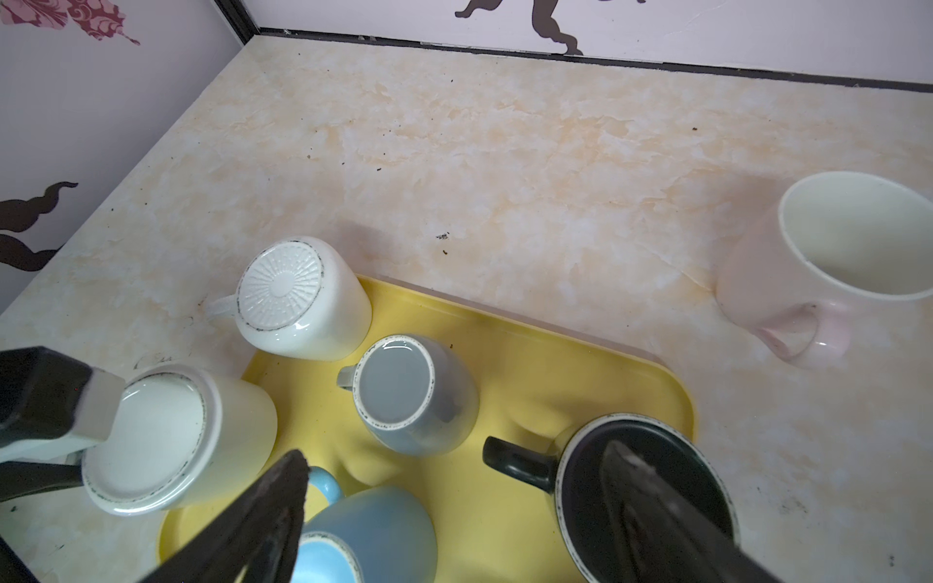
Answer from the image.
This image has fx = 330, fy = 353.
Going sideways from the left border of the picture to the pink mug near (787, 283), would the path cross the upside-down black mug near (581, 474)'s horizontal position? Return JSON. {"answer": "yes"}
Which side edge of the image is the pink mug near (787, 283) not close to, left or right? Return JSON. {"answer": "left"}
